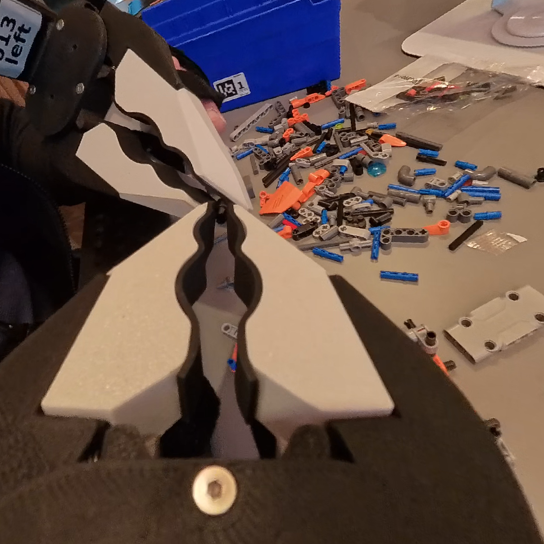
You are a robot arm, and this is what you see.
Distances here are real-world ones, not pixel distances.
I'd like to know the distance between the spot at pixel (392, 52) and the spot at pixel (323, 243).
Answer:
30.6 cm
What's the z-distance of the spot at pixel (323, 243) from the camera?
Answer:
29.7 cm
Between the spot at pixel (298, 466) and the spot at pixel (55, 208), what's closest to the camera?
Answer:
the spot at pixel (298, 466)
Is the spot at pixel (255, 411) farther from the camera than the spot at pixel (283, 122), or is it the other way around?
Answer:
the spot at pixel (283, 122)
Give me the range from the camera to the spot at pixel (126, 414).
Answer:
6.3 cm
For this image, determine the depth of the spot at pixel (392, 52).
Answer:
44.5 cm
